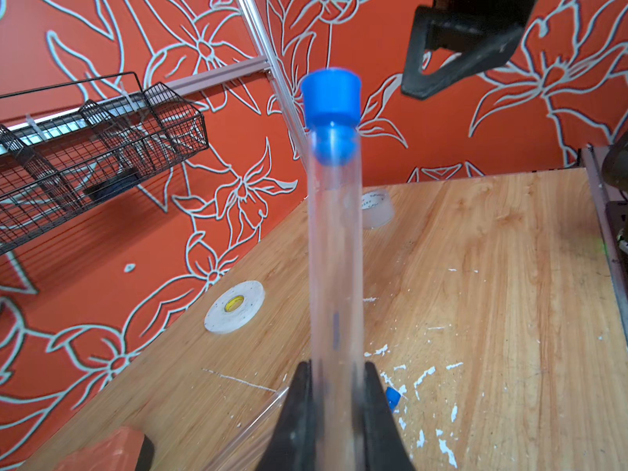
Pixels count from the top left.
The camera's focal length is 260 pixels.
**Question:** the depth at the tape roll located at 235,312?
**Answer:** 531mm

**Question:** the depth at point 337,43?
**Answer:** 674mm

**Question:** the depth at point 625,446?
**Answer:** 183mm

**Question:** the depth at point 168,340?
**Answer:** 572mm

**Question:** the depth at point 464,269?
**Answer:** 383mm

